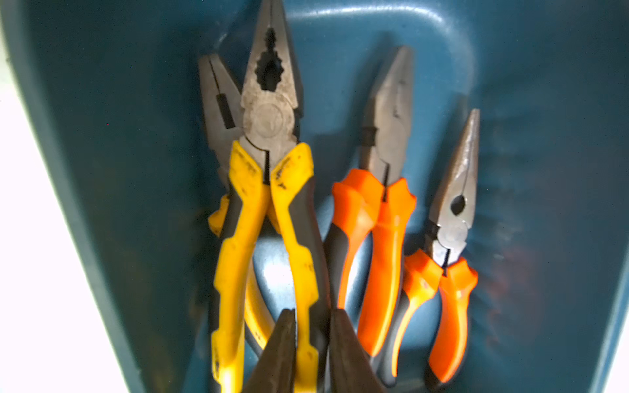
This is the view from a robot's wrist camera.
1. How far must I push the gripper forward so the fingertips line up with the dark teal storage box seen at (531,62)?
1.7 inches in the pointing direction.
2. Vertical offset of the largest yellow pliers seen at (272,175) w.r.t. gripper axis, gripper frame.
Go 2.3 inches up.
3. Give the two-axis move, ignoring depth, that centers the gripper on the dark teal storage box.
You'd go 3.6 inches to the right and 3.7 inches up.
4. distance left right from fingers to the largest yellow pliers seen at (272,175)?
Approximately 0.6 inches to the left.
